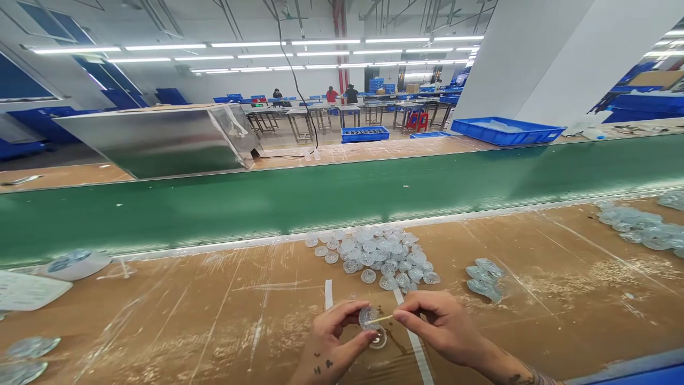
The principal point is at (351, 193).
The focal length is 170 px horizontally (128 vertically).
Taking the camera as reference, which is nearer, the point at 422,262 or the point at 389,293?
the point at 389,293

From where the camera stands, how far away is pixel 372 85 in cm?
650.0

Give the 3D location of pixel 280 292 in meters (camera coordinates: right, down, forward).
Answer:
(-0.166, 0.306, 0.389)

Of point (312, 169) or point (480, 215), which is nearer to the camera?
point (480, 215)

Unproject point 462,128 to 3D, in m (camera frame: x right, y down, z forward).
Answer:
(0.932, -0.726, 1.409)

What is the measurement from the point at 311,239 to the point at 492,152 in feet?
4.059

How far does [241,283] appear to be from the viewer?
413 millimetres

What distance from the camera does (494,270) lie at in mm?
397

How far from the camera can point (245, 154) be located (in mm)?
1030

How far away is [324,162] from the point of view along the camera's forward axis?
3.380ft

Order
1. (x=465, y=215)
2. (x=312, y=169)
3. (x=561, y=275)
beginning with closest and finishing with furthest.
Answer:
(x=561, y=275)
(x=465, y=215)
(x=312, y=169)

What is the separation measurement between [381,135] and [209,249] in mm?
2143

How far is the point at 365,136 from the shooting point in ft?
7.247

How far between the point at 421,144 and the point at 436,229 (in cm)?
95.6

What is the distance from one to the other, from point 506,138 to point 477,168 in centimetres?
33.0

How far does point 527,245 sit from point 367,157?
33.30 inches

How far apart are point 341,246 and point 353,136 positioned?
2106 mm

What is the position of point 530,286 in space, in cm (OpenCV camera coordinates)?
(41.5, 28.4, 38.6)

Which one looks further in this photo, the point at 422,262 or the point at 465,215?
the point at 465,215

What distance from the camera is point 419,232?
20.37 inches

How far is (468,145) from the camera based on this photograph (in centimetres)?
116.7

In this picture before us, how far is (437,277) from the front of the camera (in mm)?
382

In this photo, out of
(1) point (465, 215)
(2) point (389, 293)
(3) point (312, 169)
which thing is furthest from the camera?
(3) point (312, 169)
